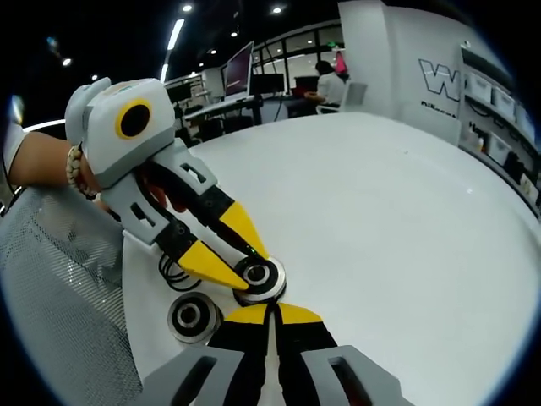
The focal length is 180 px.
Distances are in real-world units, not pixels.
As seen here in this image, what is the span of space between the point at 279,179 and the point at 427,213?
0.23 meters

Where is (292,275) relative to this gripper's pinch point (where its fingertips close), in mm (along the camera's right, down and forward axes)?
(13, -11, 19)

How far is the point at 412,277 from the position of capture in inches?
4.72

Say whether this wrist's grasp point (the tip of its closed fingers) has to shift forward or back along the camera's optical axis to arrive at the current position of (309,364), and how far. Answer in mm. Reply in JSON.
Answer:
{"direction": "back", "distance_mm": 78}

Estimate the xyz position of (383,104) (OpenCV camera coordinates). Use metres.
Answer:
(1.320, -1.329, 1.532)

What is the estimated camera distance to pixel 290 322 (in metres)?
0.08

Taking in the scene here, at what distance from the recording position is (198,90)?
158.41 inches

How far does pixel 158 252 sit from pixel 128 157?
4.99 inches

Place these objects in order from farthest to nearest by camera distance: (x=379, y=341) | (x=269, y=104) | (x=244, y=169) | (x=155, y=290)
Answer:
(x=269, y=104)
(x=244, y=169)
(x=155, y=290)
(x=379, y=341)

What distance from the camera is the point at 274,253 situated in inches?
6.47

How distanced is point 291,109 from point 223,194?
2.07 m

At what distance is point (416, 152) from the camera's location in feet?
1.15

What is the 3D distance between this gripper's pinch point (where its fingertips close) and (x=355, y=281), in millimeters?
65

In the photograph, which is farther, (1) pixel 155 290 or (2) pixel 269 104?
(2) pixel 269 104

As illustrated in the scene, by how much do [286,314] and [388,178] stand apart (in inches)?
10.76

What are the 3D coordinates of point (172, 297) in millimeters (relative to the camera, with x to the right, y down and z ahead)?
(-91, 75, 132)

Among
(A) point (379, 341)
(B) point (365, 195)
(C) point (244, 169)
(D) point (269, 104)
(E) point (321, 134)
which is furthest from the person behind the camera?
(D) point (269, 104)

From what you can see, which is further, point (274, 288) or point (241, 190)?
point (241, 190)

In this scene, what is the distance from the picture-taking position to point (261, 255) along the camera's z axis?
0.13 meters

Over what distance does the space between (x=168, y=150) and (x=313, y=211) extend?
0.535ft

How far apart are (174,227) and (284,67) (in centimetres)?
456.8

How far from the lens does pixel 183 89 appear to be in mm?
2547

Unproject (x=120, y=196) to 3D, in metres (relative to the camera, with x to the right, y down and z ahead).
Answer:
(-0.109, -0.013, 0.093)

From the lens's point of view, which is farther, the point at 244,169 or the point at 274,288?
the point at 244,169

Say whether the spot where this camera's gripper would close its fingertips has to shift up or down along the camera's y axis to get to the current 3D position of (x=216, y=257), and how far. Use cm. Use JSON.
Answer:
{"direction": "up", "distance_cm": 3.4}

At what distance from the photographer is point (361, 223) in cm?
18.1

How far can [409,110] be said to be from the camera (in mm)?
1416
